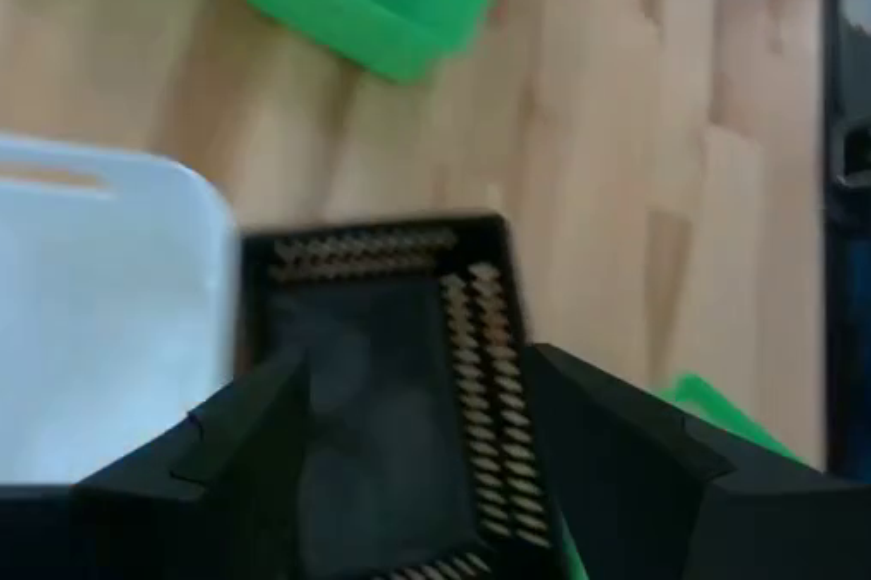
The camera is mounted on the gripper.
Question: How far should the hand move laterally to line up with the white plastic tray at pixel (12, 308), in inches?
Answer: It's 6.2 in to the left.

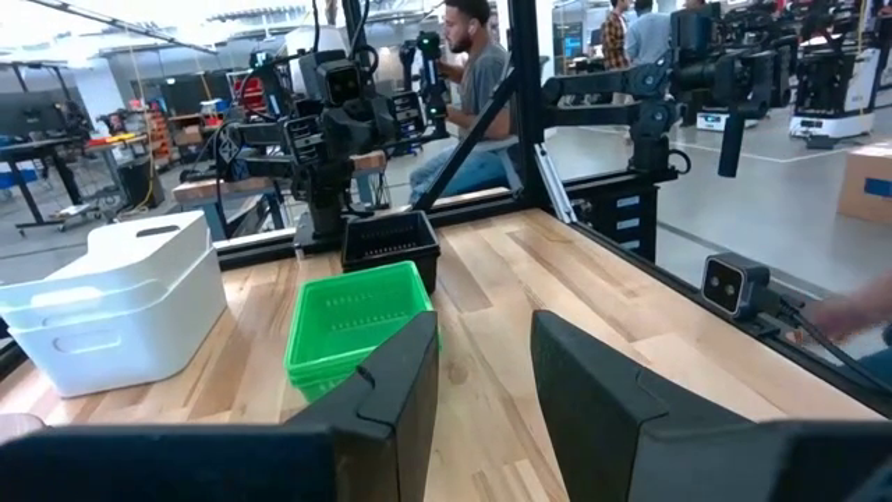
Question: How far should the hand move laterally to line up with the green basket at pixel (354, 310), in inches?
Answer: It's 4.3 in to the left.

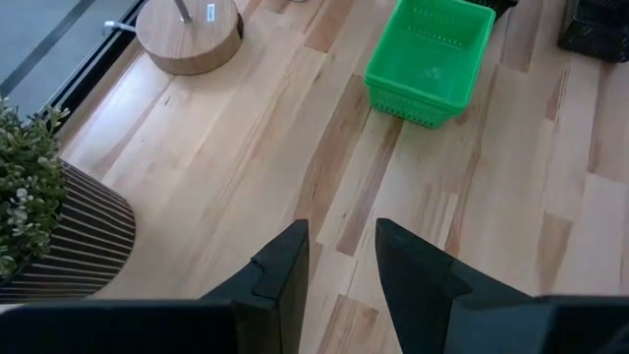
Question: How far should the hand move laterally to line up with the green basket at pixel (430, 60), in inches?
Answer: It's 5.7 in to the right.

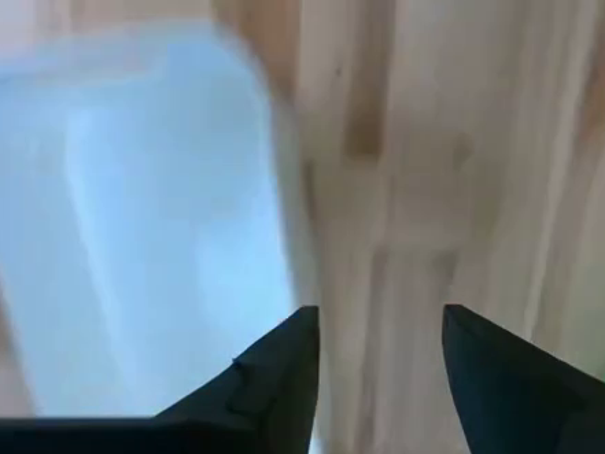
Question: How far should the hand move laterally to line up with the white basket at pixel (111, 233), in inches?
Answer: It's 5.6 in to the left.

